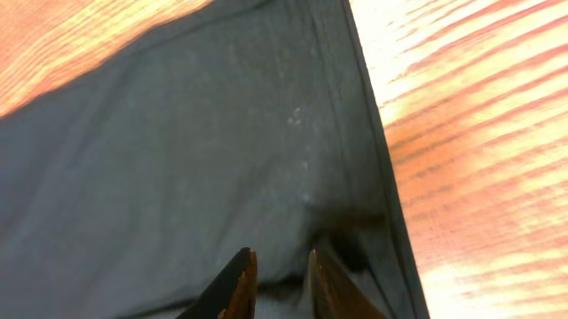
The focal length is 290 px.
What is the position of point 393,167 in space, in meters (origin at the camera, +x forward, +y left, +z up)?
(0.158, -0.062, -0.005)

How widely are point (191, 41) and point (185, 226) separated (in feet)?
0.41

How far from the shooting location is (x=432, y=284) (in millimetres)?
160

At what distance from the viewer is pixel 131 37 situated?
0.635 feet

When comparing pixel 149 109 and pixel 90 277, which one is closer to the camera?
pixel 149 109

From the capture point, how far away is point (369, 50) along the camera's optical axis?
154mm

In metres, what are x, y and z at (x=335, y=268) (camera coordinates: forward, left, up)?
(0.077, -0.014, -0.029)

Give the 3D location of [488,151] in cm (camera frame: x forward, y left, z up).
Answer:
(14.4, -10.5, 0.3)

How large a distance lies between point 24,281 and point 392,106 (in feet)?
1.10

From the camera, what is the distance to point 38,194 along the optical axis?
0.24 metres

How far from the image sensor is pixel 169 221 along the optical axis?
20.4 cm

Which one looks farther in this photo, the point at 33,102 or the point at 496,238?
the point at 33,102

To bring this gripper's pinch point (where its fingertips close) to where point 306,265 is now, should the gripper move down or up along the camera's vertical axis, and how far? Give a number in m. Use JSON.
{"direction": "down", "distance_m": 0.032}

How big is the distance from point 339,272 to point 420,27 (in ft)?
0.44

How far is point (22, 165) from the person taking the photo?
0.24 meters

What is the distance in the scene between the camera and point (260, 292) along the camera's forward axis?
0.19 metres

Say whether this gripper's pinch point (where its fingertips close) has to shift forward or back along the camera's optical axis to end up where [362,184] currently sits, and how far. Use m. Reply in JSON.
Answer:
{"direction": "forward", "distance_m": 0.069}

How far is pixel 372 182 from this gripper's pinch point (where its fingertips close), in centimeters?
8.7

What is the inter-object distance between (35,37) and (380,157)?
0.27 meters

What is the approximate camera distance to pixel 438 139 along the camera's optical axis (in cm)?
15.0

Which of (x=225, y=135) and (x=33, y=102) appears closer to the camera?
(x=225, y=135)

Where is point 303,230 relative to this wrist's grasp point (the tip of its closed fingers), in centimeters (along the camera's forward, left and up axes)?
(8.2, -1.4, -1.0)

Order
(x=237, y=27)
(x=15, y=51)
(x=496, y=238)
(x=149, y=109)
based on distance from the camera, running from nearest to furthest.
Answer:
(x=496, y=238) → (x=237, y=27) → (x=149, y=109) → (x=15, y=51)

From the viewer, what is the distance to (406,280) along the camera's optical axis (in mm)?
163

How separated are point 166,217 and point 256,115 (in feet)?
0.33

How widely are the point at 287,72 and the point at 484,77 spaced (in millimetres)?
100

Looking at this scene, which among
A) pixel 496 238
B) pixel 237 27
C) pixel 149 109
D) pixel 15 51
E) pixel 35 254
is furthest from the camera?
pixel 35 254
